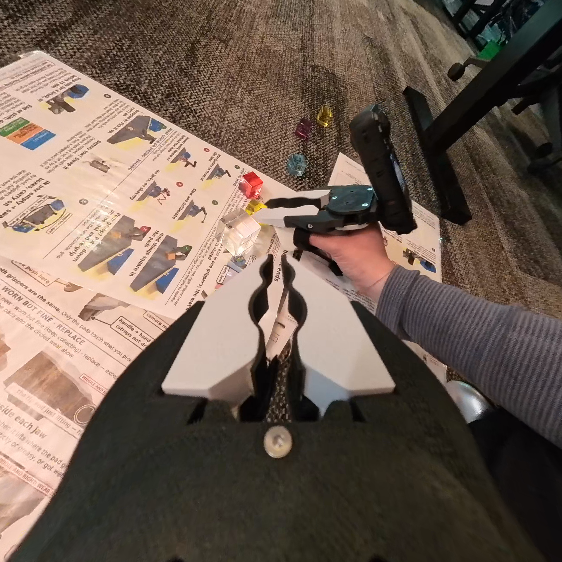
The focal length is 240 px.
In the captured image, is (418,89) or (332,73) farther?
(418,89)

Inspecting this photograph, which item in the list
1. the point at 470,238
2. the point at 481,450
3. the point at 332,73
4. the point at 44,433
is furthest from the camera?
the point at 332,73

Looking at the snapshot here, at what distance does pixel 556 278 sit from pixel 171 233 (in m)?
1.01

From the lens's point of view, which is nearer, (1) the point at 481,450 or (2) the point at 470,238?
(1) the point at 481,450

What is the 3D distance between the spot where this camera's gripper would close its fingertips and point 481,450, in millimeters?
298

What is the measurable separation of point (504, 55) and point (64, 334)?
93.3cm

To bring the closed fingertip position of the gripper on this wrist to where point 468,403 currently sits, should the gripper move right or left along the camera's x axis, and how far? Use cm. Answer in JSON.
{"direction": "right", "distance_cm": 23.2}

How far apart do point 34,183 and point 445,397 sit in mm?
393

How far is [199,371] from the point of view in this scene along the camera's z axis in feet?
0.23

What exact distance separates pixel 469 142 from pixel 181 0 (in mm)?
1000

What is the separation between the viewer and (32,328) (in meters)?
0.21

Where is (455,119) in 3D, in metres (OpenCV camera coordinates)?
(0.446, -0.412, 0.602)

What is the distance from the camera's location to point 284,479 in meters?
0.04

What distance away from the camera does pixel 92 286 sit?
238 mm

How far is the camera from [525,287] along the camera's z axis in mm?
589

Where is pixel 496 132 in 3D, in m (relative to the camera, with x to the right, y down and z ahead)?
(0.997, -0.685, 1.090)

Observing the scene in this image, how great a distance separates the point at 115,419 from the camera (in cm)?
5.7

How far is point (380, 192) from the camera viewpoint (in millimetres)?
237

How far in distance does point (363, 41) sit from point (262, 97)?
77.3 cm

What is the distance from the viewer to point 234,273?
303 mm

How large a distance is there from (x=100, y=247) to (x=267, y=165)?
286 mm

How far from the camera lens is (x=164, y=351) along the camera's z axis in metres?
0.07

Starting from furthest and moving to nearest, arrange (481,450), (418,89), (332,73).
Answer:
1. (418,89)
2. (332,73)
3. (481,450)

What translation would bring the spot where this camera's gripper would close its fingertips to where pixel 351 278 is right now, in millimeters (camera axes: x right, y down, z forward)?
(87, 12, 139)

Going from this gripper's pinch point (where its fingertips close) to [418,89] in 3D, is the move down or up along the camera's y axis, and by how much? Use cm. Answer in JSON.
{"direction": "up", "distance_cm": 73.0}

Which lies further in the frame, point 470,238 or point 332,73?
point 332,73

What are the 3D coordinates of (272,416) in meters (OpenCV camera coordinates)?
(-0.009, 0.145, 0.252)
